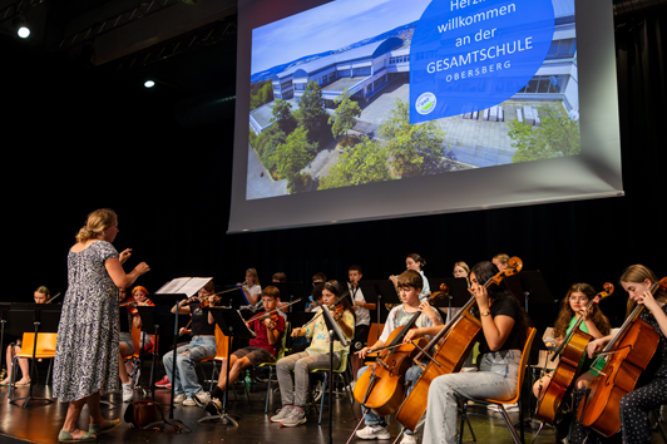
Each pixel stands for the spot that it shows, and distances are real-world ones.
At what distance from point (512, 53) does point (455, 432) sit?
11.7 ft

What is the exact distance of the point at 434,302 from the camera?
17.3 feet

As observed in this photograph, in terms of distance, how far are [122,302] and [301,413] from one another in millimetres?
2655

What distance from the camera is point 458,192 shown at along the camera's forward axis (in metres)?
5.41

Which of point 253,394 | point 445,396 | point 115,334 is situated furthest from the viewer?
point 253,394

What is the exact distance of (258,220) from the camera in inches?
265

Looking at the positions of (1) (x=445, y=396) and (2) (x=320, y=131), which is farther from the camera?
(2) (x=320, y=131)

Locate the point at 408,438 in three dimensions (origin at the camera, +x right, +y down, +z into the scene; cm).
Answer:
(45, 131, 341)

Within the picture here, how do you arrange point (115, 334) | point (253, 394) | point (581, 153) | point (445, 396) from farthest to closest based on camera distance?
point (253, 394) > point (581, 153) > point (115, 334) > point (445, 396)

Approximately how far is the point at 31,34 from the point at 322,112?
6.41m

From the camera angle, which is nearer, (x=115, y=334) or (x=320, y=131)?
(x=115, y=334)

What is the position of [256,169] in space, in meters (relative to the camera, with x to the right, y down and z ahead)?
(-0.92, -0.62, 6.89)

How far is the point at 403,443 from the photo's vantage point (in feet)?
11.1

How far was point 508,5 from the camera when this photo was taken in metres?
5.15

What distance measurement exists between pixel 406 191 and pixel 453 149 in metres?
0.61

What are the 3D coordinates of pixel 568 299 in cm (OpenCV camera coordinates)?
(172, 56, 415)

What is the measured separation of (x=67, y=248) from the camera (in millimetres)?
10533

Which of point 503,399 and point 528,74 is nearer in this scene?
point 503,399

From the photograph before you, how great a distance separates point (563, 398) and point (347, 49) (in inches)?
169

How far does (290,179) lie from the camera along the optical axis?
657cm

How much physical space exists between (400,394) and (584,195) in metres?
2.47

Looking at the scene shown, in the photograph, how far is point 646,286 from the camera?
2.89m

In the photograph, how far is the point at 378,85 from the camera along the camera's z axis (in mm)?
5966
